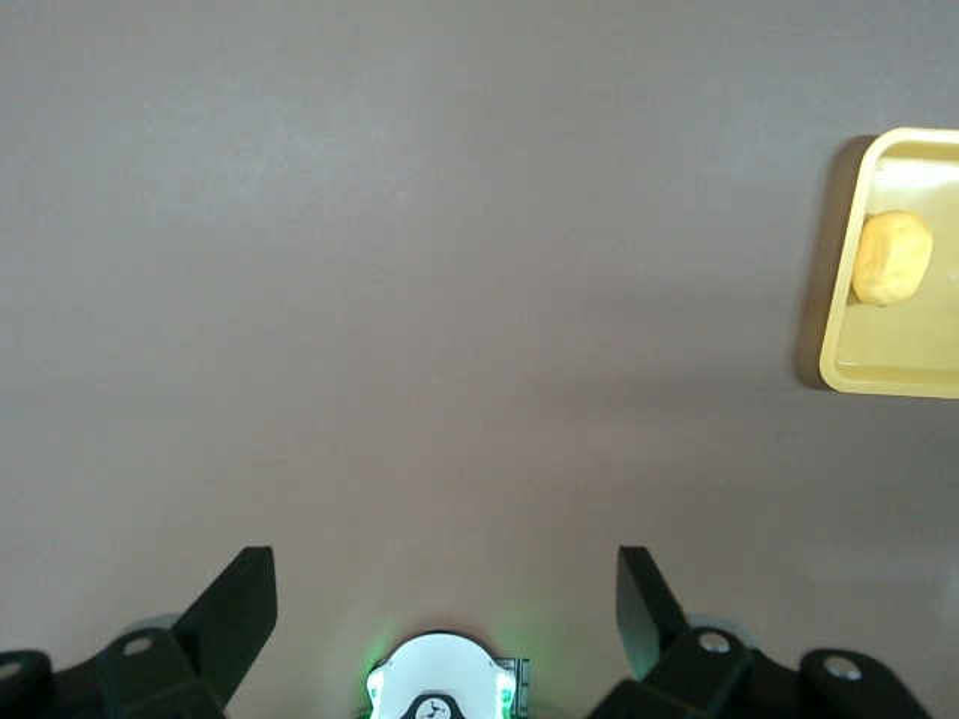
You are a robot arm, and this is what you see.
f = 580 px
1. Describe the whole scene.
A plain greyish surface fills most of the view, with a yellow tray holding a rounded pale yellow object partly cut off at the right edge. Two black gripper fingers reach in from the bottom corners, and between them is a white domed device with a round logo and green lights.
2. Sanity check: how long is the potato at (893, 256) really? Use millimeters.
roughly 94 mm
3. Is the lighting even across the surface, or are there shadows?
The lighting is soft but not fully even, with a dark shadow along one side of the container and a faint green glow near the bottom.
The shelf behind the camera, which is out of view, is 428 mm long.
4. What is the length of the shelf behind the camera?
428 mm
